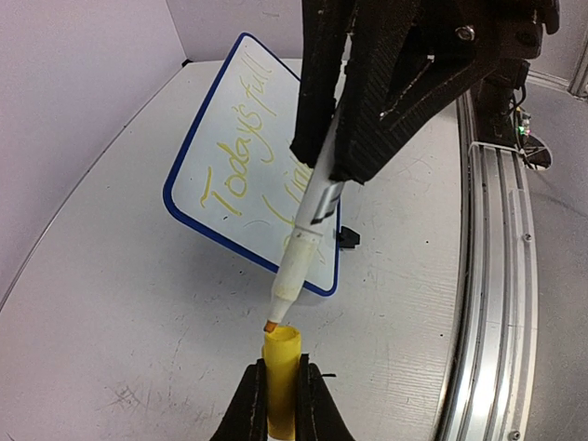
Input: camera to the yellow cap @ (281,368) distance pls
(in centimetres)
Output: It's 8.5 cm away.
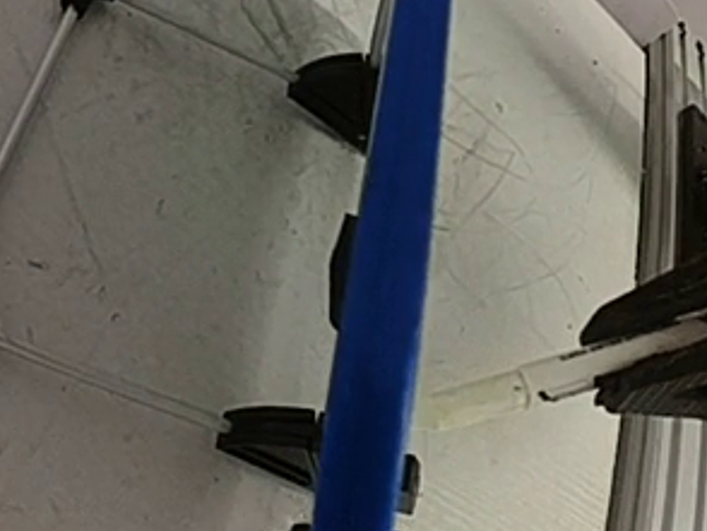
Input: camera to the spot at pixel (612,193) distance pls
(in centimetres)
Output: It's 50.6 cm away.
